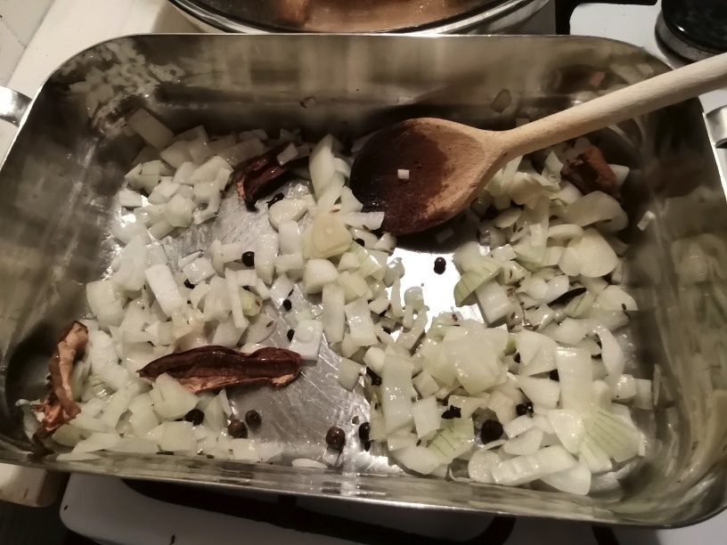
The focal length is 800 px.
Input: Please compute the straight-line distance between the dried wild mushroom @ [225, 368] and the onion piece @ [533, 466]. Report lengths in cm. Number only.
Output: 12.4
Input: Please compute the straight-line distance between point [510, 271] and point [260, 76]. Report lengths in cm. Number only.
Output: 13.2
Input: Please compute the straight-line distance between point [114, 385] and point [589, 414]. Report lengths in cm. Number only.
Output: 18.6
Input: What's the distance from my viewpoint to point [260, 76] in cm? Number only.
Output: 33.5
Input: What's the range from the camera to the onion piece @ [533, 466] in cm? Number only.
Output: 29.1
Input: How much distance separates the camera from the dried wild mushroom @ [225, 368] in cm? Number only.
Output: 31.9
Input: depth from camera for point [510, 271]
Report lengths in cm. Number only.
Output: 33.2
